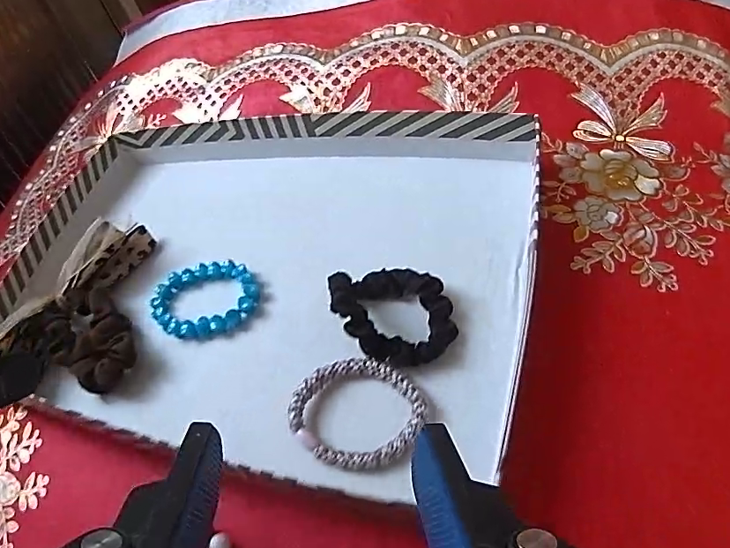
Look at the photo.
The black scrunchie at (389, 282) has a width of 5.1 centimetres.
The picture puts the black scrunchie at (389, 282) at a depth of 27.2 centimetres.
